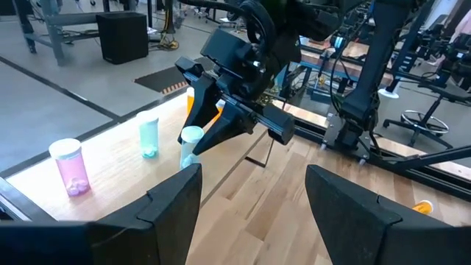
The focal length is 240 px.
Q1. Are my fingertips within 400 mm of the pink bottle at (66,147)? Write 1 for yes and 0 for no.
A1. 1

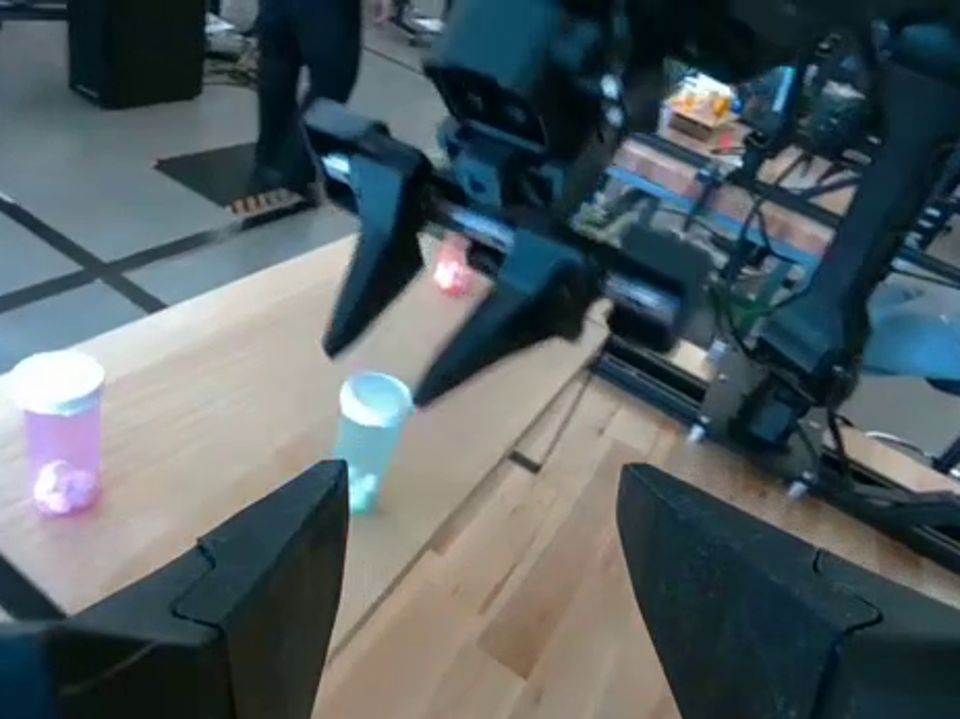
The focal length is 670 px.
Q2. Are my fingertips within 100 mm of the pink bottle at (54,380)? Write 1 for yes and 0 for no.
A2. 0

